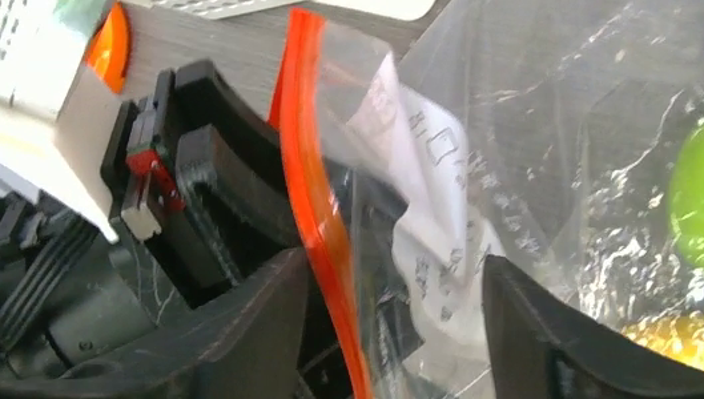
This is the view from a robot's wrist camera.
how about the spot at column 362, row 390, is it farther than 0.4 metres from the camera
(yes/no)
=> no
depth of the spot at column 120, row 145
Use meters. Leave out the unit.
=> 0.162
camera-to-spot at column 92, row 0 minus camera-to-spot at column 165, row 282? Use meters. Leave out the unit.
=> -0.027
